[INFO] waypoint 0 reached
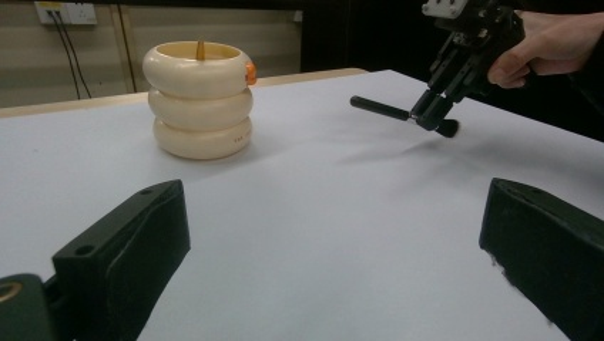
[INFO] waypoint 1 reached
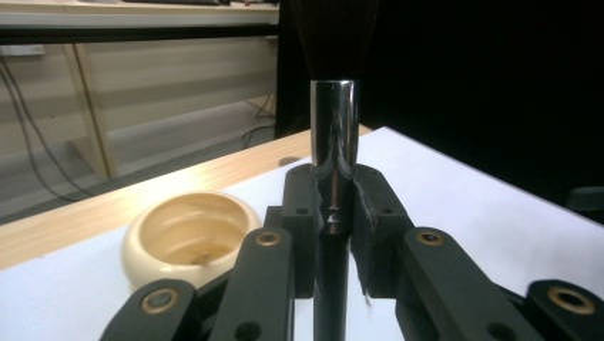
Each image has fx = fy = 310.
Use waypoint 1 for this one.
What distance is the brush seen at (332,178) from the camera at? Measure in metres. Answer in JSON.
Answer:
{"value_m": 0.088}
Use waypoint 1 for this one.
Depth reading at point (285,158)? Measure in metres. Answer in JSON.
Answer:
{"value_m": 0.552}
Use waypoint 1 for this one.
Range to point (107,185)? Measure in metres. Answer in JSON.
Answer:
{"value_m": 1.423}
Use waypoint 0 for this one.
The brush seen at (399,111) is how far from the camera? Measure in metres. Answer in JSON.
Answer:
{"value_m": 0.353}
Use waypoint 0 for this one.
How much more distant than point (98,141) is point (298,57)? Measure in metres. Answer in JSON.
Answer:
{"value_m": 1.678}
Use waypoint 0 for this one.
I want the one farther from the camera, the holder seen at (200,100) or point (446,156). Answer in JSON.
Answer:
{"value": "point (446,156)"}
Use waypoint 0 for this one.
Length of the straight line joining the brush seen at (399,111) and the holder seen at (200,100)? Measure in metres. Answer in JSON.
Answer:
{"value_m": 0.217}
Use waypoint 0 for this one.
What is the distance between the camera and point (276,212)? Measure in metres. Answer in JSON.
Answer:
{"value_m": 0.262}
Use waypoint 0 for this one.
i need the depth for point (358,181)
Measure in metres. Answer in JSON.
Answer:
{"value_m": 0.315}
